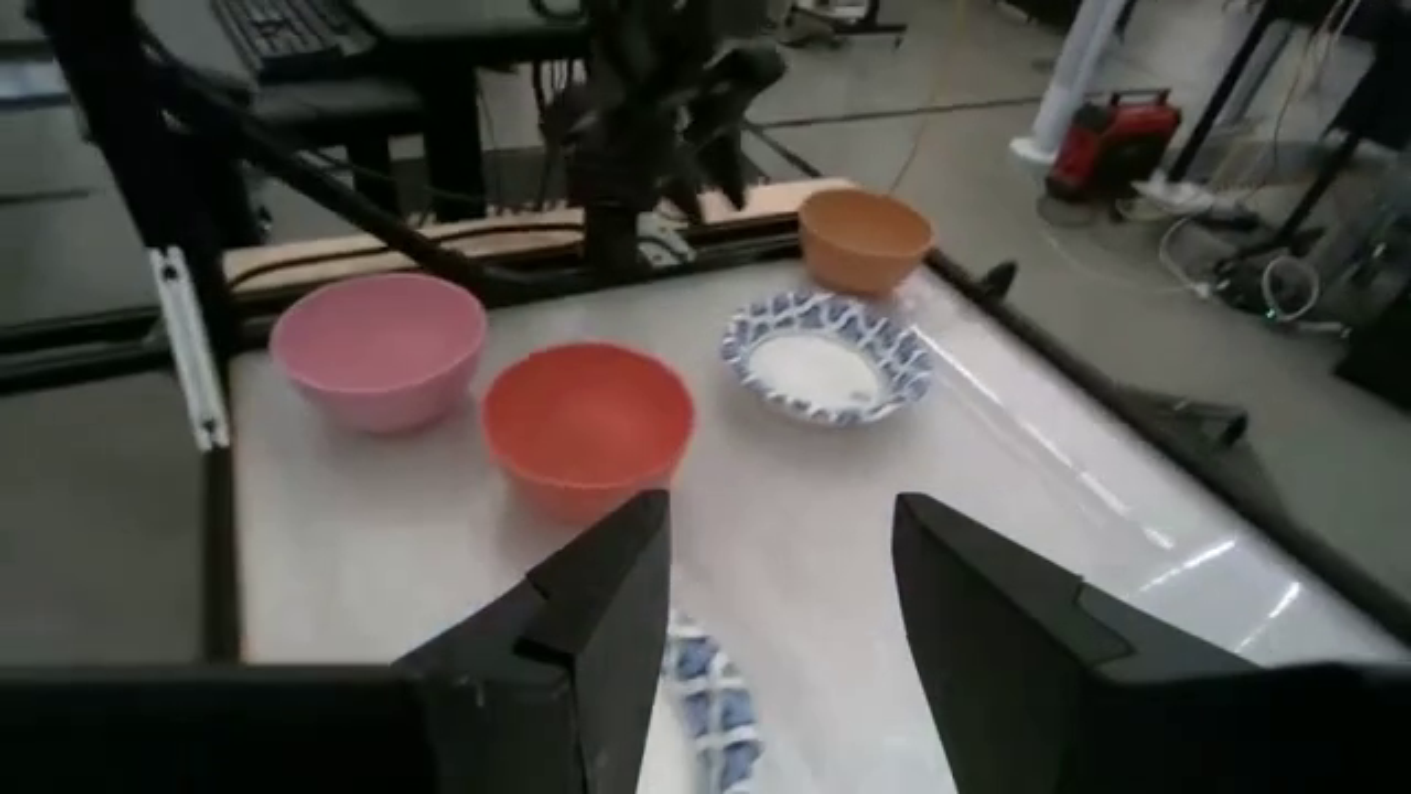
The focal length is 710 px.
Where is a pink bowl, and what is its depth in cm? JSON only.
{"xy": [380, 338], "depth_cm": 56.9}
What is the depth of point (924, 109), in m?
3.346
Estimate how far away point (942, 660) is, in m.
0.086
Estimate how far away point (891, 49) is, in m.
3.951
